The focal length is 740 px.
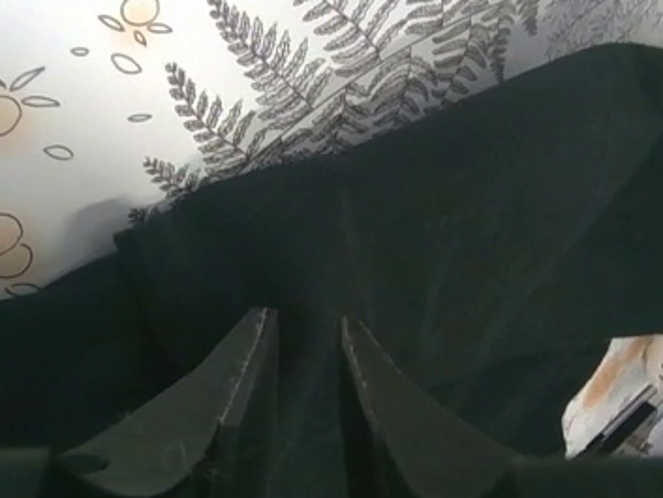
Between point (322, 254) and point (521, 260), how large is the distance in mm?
83

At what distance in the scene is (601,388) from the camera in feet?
1.524

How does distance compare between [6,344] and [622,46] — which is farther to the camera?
[622,46]

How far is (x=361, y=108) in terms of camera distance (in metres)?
0.197

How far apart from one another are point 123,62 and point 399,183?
7.6 cm

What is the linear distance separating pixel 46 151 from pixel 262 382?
64mm

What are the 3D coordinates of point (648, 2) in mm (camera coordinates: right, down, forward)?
(122, -95, 283)

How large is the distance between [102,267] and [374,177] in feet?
0.227

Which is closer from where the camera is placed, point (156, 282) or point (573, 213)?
point (156, 282)

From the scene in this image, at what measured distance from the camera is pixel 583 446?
495mm

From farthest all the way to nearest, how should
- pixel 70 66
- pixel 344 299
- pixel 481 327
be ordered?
pixel 481 327 > pixel 344 299 > pixel 70 66

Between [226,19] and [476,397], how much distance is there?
197 mm

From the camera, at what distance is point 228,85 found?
6.42 inches

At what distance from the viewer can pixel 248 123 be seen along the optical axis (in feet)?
0.565

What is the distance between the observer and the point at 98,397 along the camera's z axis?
154 millimetres

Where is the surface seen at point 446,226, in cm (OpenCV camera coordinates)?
(3.1, -0.6, 20.0)

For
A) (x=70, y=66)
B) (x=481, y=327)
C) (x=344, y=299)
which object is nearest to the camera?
(x=70, y=66)

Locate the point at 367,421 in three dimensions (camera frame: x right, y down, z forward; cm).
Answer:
(0.4, 2.1, 9.0)

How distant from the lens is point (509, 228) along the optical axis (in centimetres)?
21.9

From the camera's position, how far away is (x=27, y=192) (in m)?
0.141

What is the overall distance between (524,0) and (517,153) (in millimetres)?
52

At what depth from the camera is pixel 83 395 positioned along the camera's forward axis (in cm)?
15.2
